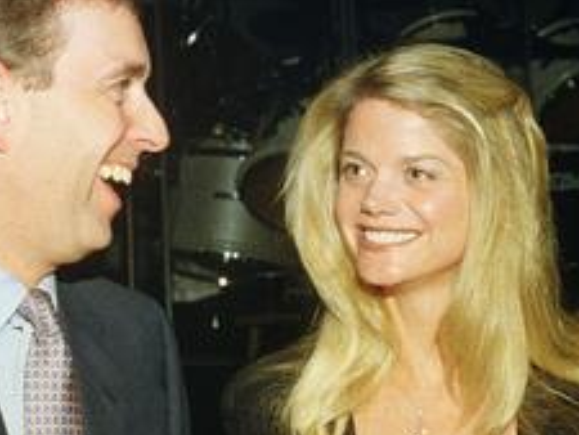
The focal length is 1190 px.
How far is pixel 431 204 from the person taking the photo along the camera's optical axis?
8.35 ft

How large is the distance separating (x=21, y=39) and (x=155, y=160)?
17.5ft

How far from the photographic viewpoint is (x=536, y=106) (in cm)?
741

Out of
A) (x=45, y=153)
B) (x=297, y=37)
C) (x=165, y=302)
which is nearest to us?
(x=45, y=153)

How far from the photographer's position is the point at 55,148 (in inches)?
89.9

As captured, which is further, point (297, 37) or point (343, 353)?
point (297, 37)

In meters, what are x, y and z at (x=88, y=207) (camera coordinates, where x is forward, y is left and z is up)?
(2.31, 0.39, 0.02)

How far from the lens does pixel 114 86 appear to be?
2369 millimetres

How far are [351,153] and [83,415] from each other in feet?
2.80

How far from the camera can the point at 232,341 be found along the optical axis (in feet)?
27.8

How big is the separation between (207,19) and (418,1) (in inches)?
61.7

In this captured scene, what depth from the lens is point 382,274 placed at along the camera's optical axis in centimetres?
253

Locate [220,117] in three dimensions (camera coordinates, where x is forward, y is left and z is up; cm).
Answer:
(805, 47, 68)

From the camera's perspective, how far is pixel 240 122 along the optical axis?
26.7ft

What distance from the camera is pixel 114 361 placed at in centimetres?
234

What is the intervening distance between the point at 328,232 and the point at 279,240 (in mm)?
4946

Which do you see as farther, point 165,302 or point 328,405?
point 165,302

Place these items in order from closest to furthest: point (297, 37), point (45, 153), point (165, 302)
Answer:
point (45, 153), point (165, 302), point (297, 37)

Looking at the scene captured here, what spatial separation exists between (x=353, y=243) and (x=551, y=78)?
5.19 metres

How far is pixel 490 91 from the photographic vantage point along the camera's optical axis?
260cm

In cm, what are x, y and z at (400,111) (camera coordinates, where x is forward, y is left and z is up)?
(259, -24, 23)

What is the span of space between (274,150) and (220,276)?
5.34ft
